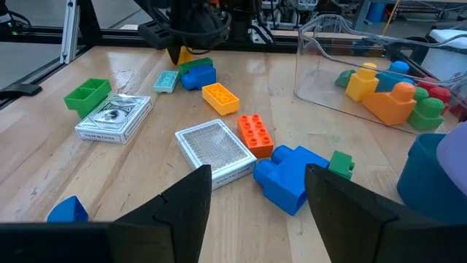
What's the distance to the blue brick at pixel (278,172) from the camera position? 0.238 metres.
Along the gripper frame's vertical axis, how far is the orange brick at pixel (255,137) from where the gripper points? Down 0.054 metres.
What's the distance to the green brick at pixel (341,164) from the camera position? 0.247 metres.
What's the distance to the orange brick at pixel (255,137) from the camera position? 0.296 metres.
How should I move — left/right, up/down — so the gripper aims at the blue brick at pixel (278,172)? Right 0.033 metres, down 0.066 metres.
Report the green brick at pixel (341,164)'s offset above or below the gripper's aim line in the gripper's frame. Down 0.063 metres.
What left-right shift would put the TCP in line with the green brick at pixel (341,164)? Right 0.101 metres.
